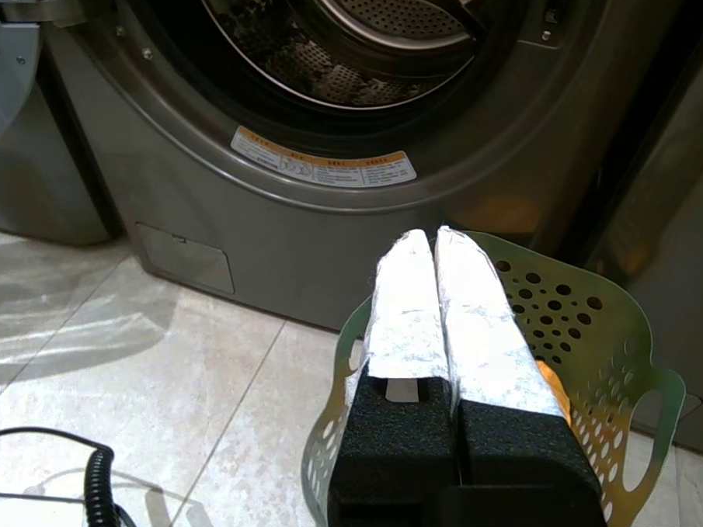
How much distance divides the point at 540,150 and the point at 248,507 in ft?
1.90

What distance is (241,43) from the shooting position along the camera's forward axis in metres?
0.69

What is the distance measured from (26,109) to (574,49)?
729 millimetres

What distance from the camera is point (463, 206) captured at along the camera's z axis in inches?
22.98

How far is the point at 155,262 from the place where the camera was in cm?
87.8

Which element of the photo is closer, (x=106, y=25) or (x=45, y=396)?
(x=106, y=25)

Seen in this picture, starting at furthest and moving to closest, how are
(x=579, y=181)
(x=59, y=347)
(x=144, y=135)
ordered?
(x=59, y=347), (x=144, y=135), (x=579, y=181)

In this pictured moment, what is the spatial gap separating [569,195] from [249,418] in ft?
1.79

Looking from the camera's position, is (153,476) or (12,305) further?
(12,305)

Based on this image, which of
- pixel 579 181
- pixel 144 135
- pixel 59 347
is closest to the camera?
pixel 579 181

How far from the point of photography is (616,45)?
1.345 feet

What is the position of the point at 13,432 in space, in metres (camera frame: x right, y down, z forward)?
(-0.474, 0.239, 0.737)

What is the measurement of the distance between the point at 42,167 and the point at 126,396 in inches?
14.93

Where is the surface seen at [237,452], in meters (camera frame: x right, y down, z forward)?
(-0.162, 0.268, 0.726)

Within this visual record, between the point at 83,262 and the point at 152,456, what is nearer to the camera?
the point at 152,456

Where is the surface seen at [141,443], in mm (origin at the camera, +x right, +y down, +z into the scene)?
(-297, 256, 732)

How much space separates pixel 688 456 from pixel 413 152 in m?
0.64

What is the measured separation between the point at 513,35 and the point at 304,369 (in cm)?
57.0

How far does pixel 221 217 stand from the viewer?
72.5 centimetres

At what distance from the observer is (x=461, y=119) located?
1.739 ft

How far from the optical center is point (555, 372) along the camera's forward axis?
66.0 centimetres

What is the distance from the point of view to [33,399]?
770 millimetres

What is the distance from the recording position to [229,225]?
732 millimetres
